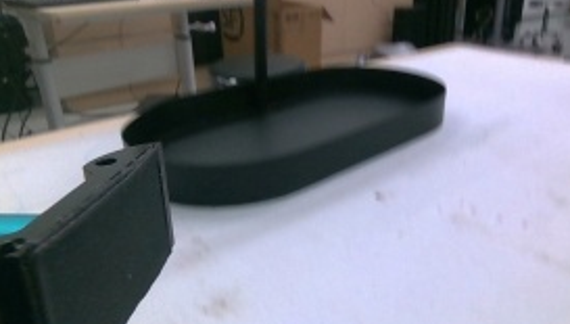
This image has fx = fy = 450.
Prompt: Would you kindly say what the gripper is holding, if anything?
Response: Nothing that can be seen

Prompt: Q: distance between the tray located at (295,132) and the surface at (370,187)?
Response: Around 11.4 centimetres.

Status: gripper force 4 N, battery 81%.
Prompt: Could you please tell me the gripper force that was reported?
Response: The reported gripper force is 4 N.

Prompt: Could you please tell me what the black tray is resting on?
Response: The black tray is on a white tabletop.

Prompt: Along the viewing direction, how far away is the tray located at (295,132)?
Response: Around 39.6 centimetres.

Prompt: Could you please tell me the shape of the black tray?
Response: A long oval with rounded ends

